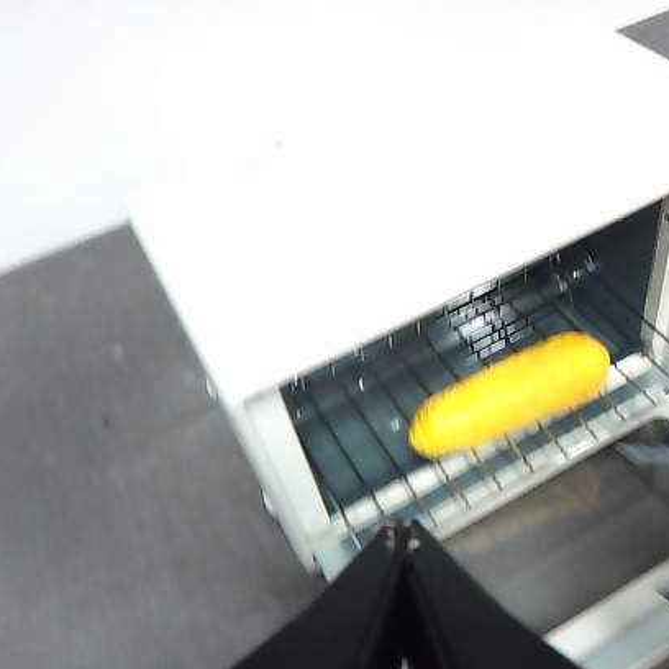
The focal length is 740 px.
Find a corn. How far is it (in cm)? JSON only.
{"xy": [509, 395], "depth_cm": 44.8}
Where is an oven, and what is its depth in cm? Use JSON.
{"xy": [359, 197], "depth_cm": 43.6}
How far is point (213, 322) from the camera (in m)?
0.384
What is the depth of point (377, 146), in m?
0.467
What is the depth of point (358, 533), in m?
0.475
